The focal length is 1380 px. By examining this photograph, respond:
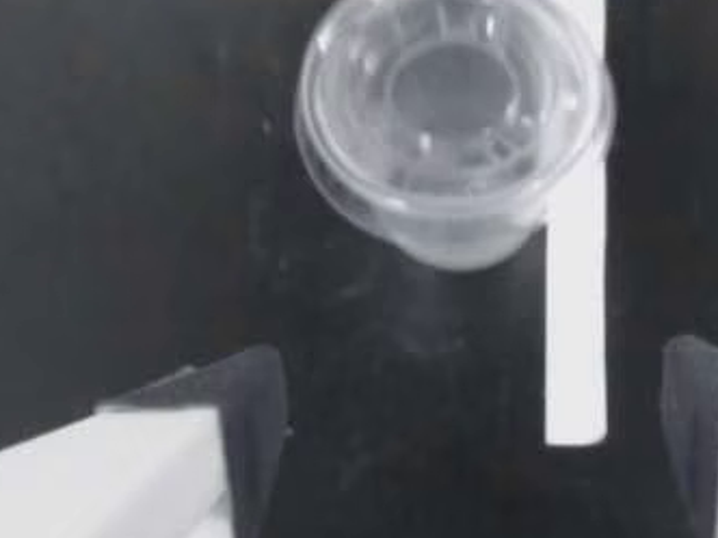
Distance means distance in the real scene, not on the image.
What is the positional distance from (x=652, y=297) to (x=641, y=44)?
4.7 cm

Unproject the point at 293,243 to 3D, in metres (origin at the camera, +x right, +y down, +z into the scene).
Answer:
(-0.010, -0.004, 0.221)

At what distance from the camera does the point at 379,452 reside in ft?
0.670

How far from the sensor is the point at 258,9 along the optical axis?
0.794ft

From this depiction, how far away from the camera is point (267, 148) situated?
0.229 m

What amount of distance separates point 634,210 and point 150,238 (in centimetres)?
7.7

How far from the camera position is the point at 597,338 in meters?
0.208

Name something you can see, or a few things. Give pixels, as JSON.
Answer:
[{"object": "cup", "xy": [453, 135]}]

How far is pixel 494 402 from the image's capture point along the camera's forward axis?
0.675ft

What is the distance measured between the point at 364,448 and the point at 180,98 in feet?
0.230

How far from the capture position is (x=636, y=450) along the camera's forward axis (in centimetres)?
19.9

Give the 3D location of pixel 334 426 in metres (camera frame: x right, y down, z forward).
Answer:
(-0.004, 0.024, 0.207)

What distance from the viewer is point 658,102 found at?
0.737 ft

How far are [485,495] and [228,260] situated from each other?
56 mm

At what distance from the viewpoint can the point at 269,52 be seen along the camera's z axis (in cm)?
23.8
